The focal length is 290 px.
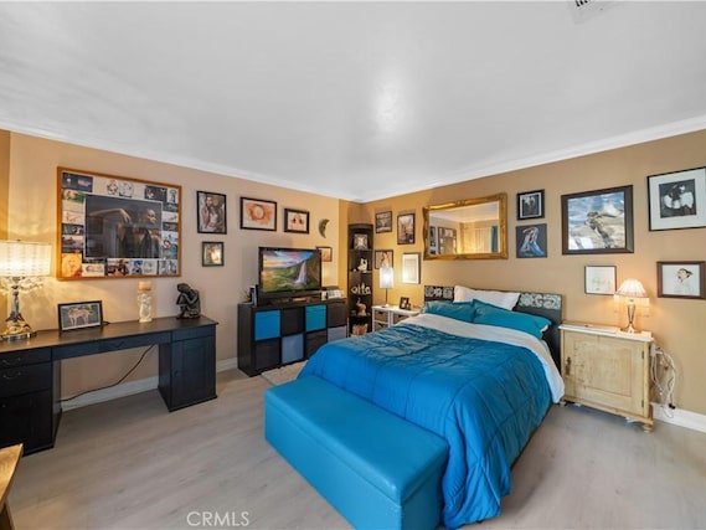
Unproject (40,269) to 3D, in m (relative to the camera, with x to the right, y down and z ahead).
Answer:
(-2.54, 0.04, 2.31)

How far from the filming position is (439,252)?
4.32 metres

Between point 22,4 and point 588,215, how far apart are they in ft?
14.6

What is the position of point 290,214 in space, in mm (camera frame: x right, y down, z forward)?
(-959, -776, 4445)

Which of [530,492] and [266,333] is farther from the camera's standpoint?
[266,333]

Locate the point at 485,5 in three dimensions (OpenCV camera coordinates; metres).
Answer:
(0.64, -1.25, 1.43)

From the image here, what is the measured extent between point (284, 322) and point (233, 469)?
2.03m

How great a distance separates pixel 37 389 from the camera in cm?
212

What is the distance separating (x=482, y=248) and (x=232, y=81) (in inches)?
130

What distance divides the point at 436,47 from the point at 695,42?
4.78 ft

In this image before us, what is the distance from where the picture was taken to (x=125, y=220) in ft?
9.88

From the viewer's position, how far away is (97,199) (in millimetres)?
2856

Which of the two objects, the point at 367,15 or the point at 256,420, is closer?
the point at 367,15

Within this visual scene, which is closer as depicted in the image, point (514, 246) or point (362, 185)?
point (514, 246)

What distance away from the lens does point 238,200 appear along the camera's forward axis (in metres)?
3.89

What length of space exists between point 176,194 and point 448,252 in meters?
3.57

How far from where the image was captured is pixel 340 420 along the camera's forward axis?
6.02 ft

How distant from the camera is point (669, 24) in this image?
1.57 metres

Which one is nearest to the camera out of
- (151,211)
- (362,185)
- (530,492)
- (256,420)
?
(530,492)

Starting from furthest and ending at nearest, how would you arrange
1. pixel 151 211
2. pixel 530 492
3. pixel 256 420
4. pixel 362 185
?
1. pixel 362 185
2. pixel 151 211
3. pixel 256 420
4. pixel 530 492

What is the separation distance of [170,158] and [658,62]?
4.23m

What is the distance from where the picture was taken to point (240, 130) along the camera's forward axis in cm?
272

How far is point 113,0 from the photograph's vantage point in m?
1.36
